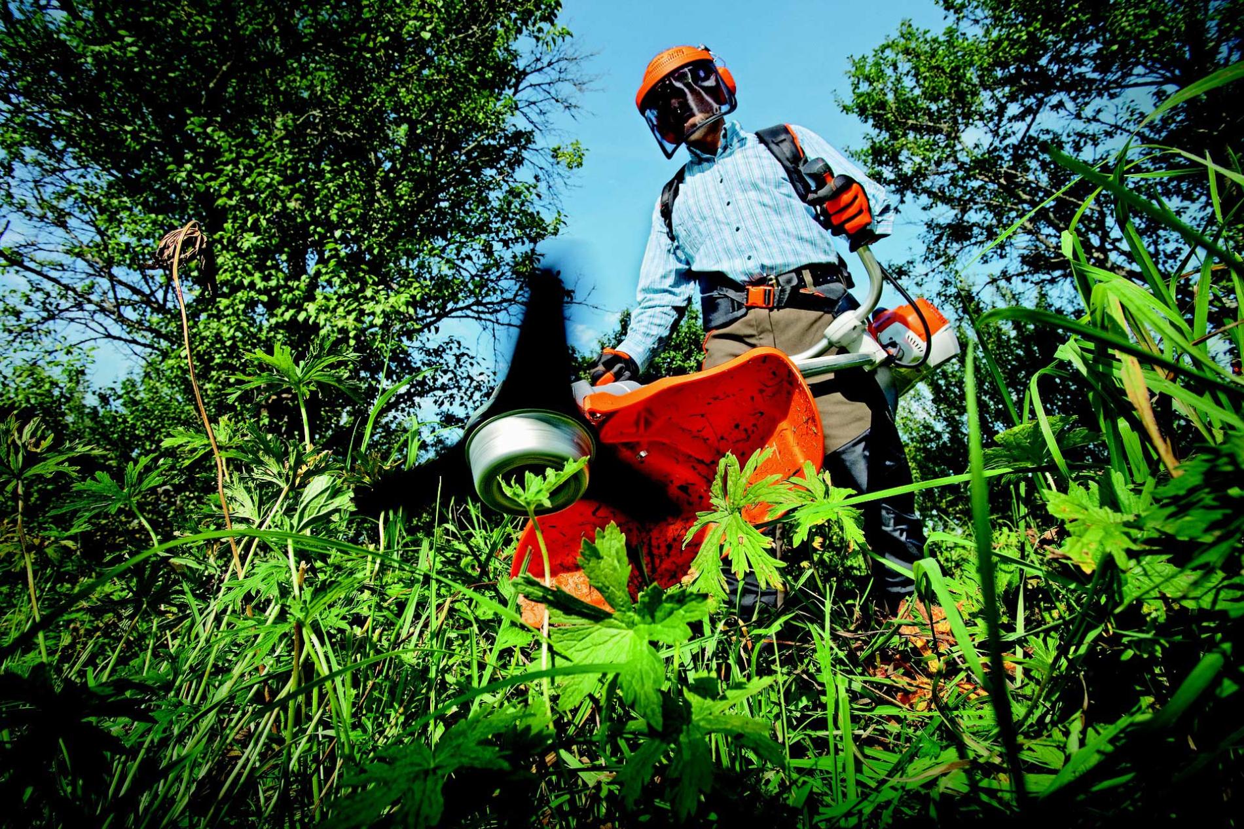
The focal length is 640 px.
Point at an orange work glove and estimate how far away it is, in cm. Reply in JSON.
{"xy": [850, 211], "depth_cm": 159.4}
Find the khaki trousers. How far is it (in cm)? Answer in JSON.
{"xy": [844, 437], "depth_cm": 167.7}
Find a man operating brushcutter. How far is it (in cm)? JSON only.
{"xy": [767, 276], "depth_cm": 185.7}
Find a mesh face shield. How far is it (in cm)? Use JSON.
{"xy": [685, 103], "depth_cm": 203.6}
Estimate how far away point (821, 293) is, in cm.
181.3
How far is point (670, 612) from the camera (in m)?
0.657
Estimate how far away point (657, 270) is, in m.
2.085
